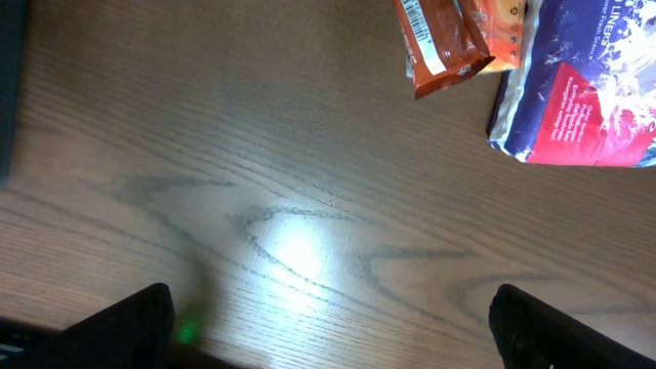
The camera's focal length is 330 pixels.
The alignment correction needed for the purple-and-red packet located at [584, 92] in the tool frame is 0.16 m to the right and 0.03 m up.
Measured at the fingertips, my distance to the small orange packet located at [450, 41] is 0.17 m.
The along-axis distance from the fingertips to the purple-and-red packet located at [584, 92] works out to 0.14 m.
